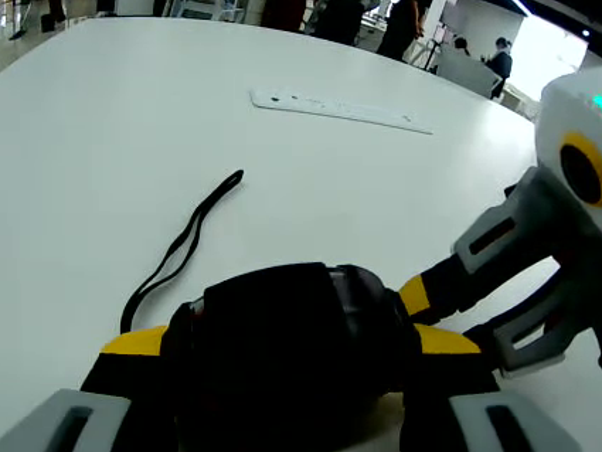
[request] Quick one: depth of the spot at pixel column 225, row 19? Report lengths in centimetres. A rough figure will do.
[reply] Maybe 218 centimetres.
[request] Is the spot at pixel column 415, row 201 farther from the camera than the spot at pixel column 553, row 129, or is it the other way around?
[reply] the spot at pixel column 415, row 201
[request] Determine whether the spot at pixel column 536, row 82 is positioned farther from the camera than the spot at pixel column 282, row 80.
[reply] yes
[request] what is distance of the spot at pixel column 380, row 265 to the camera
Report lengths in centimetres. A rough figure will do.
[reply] The spot at pixel column 380, row 265 sits about 21 centimetres away.
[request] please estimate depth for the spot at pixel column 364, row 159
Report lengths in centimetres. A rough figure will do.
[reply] It's 31 centimetres away.
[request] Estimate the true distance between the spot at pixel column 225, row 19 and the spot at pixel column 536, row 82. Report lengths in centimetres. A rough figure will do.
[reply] Approximately 555 centimetres.
